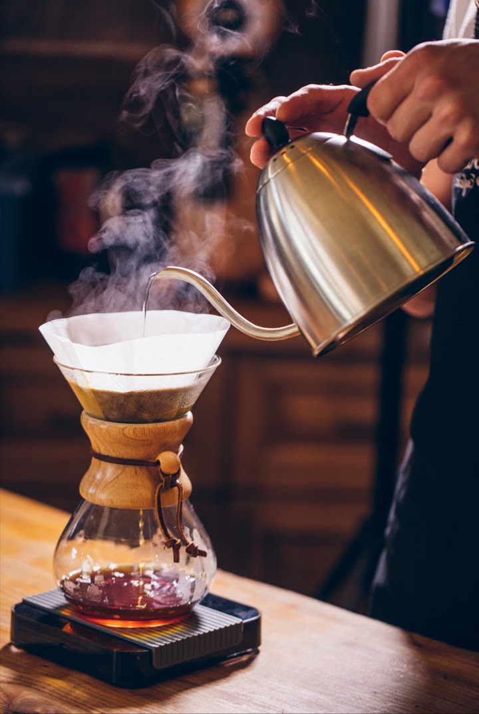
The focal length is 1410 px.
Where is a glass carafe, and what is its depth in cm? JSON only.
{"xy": [135, 502], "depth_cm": 113.4}
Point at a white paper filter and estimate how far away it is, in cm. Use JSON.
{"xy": [130, 347], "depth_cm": 113.9}
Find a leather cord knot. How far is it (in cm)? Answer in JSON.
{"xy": [164, 485], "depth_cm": 113.4}
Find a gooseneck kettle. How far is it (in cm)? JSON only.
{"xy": [341, 235], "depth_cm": 102.8}
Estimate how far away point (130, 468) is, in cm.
113.6
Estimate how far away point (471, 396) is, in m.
1.40
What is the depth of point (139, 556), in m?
1.16
